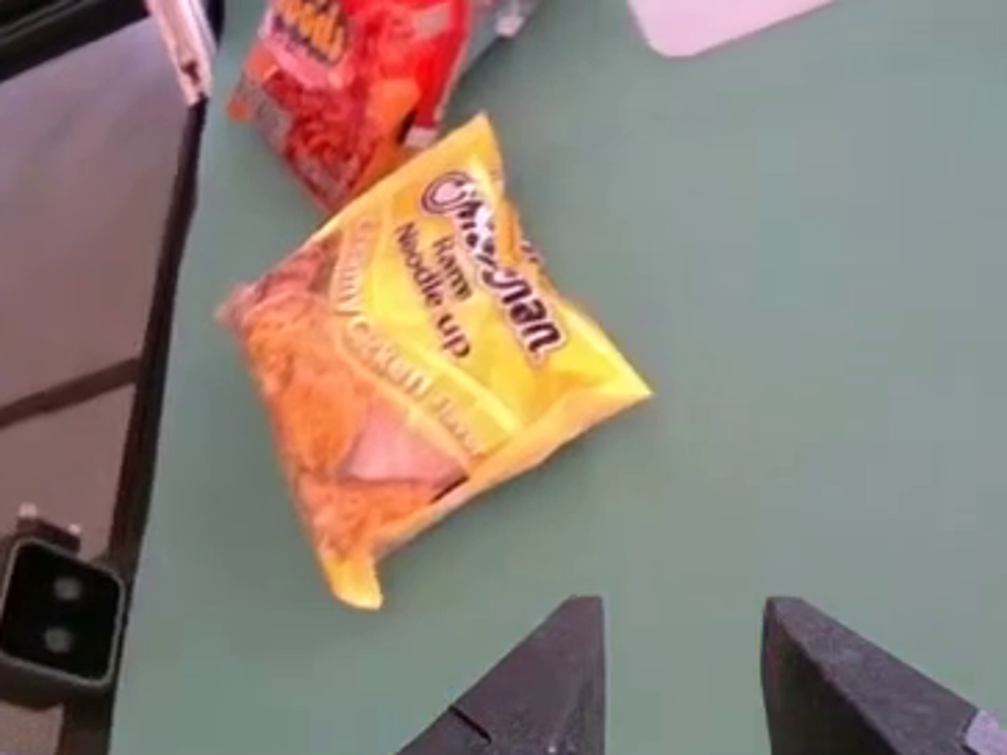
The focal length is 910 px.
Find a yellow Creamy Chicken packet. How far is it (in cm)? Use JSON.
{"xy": [434, 367], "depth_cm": 27.7}
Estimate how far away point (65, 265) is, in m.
2.157
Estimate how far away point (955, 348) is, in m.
0.274
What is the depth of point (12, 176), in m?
2.462
